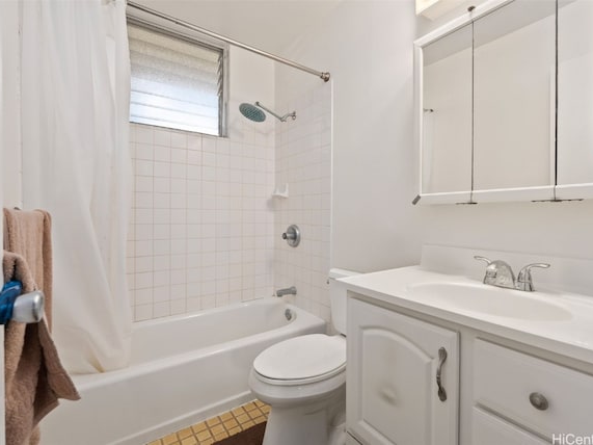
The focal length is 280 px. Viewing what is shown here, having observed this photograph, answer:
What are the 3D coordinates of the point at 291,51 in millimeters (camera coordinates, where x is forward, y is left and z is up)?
(2192, 37, 1313)

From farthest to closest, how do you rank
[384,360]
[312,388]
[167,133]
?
[167,133] > [312,388] > [384,360]

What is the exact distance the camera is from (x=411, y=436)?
0.80 meters

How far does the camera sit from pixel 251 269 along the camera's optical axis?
232 cm

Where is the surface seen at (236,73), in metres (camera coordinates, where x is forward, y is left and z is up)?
(2.22, 0.46, 1.15)

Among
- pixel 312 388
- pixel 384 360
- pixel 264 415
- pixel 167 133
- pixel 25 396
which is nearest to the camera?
pixel 25 396

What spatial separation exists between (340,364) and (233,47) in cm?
230

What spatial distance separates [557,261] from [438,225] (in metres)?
0.41

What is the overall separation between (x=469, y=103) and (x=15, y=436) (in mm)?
1566

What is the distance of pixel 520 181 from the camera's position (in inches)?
38.1

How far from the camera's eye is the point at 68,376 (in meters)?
0.55

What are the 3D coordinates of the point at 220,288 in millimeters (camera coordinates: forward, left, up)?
(2181, 573, -502)

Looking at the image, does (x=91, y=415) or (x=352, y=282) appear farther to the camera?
(x=91, y=415)

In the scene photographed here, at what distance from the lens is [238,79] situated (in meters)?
2.23

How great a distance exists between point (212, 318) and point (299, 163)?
1288mm

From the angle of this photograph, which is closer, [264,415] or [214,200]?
[264,415]

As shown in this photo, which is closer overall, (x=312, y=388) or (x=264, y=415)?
(x=312, y=388)

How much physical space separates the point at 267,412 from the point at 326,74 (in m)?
2.06

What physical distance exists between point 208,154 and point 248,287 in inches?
42.3

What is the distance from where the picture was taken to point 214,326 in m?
2.07

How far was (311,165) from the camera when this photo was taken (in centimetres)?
199

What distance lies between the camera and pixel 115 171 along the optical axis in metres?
1.42

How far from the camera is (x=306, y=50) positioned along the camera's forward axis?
2.04m
